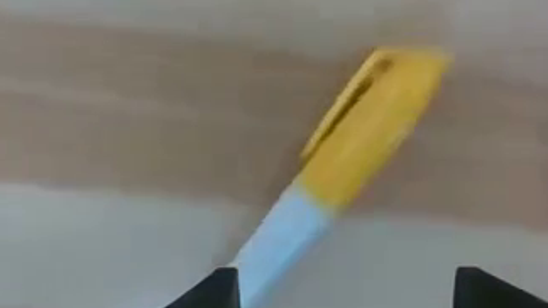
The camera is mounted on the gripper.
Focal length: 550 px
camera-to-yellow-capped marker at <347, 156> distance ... 113 mm
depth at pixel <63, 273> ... 130 mm
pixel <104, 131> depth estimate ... 116 mm
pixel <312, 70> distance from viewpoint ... 111 mm
